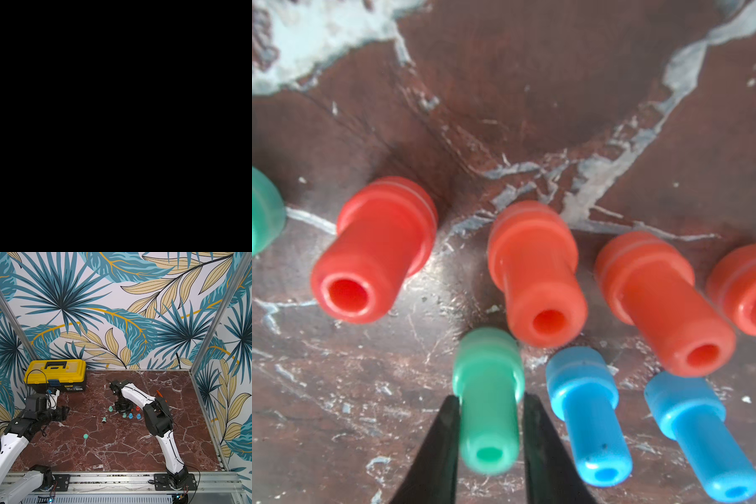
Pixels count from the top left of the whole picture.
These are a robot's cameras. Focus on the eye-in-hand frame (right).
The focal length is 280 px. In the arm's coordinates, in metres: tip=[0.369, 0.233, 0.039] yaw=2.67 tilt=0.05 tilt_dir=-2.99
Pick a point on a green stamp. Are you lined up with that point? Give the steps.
Green stamp: pixel (489, 406)
Spot straight below the gripper: (492, 409)
Gap right in the picture ≈ -0.002 m
Gap up in the picture ≈ 0.008 m
Picture right, in the arm's axes = (cos(yaw), sin(yaw)) = (cos(2.67), sin(2.67)) = (-0.891, 0.454)
Picture up, in the arm's axes = (-sin(yaw), cos(yaw)) = (-0.454, -0.891)
Move = gap right × picture right + gap up × picture up = -0.002 × (-0.891, 0.454) + 0.008 × (-0.454, -0.891) = (-0.002, -0.008) m
Target = tip + move = (0.369, 0.233) + (-0.002, -0.008) = (0.367, 0.225) m
Distance to move = √((-0.002)² + (-0.008)²) = 0.008 m
Lined up (within 0.02 m)? 0.008 < 0.02, so yes
